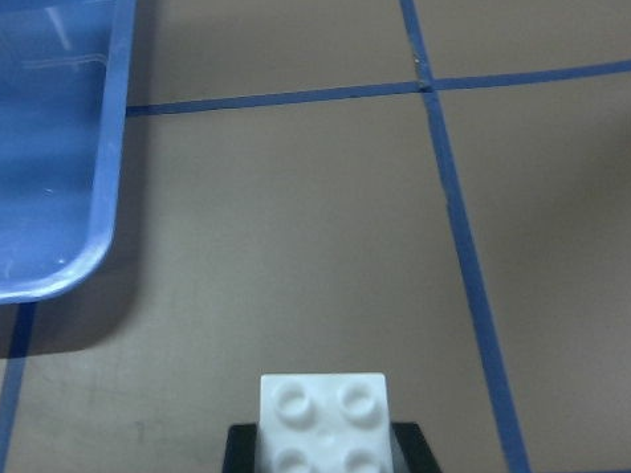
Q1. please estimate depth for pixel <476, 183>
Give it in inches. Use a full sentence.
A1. From the lens, pixel <476, 183> is about 13.9 in away.

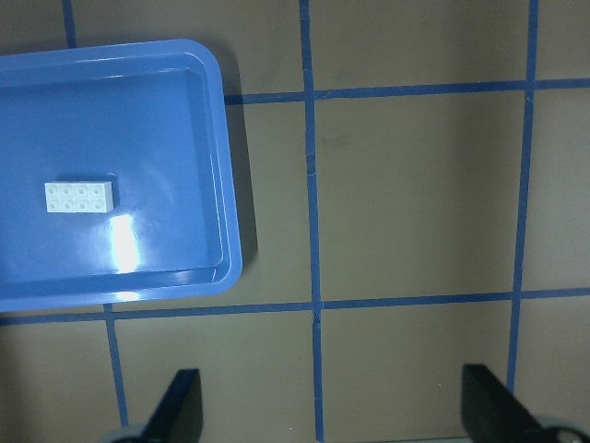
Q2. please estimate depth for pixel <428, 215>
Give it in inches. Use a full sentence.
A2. From the lens, pixel <428, 215> is about 19.3 in away.

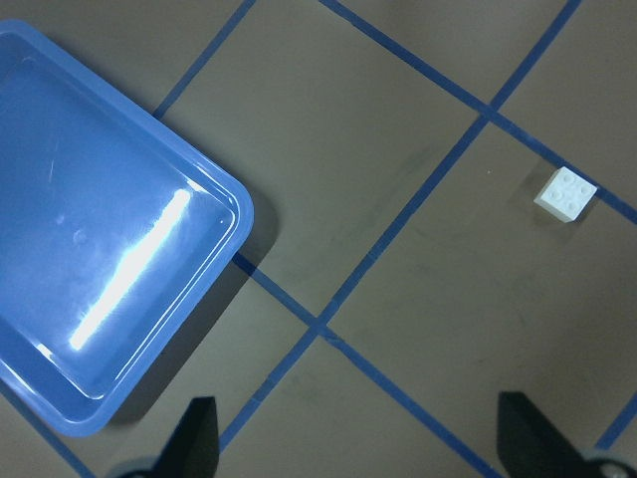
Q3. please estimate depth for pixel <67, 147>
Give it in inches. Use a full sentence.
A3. From the lens, pixel <67, 147> is about 17.8 in away.

